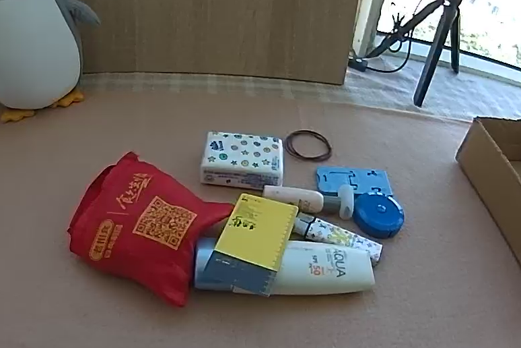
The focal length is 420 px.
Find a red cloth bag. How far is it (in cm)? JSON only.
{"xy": [139, 222], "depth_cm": 30.0}
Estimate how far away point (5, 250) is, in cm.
33.1
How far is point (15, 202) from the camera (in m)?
0.366
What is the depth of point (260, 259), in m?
0.306
